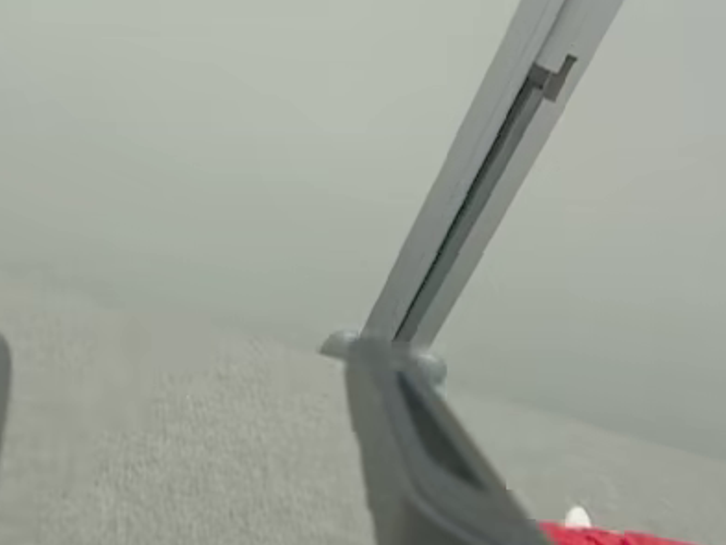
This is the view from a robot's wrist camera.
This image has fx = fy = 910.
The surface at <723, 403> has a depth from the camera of 88.5 centimeters.
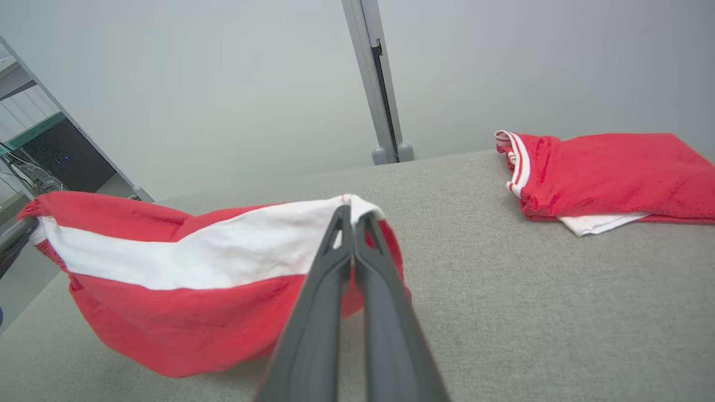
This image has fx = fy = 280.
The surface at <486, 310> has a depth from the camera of 23.4 centimeters.
